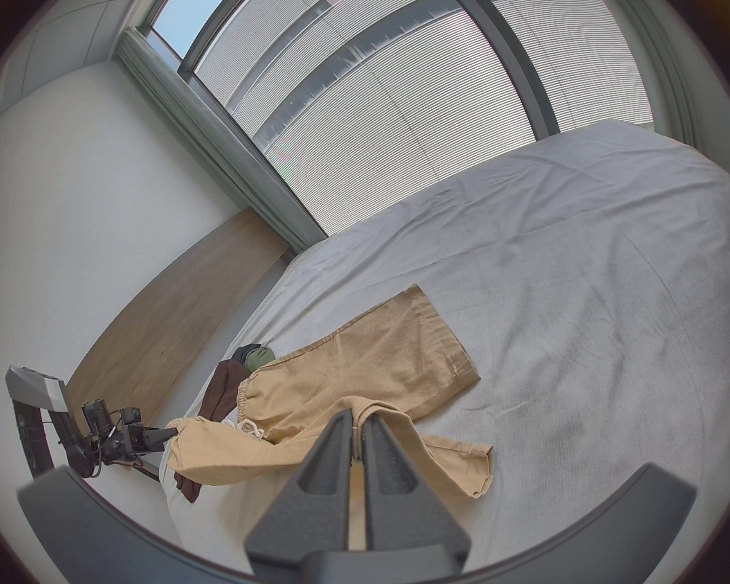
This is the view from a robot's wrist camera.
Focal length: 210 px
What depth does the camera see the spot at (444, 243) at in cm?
47.8 cm

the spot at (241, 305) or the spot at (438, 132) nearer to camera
The spot at (438, 132)

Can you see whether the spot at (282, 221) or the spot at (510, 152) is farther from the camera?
The spot at (282, 221)

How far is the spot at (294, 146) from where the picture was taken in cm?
104.5 cm

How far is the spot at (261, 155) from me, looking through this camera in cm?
110.5 cm

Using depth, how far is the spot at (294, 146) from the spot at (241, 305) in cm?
94.3 cm

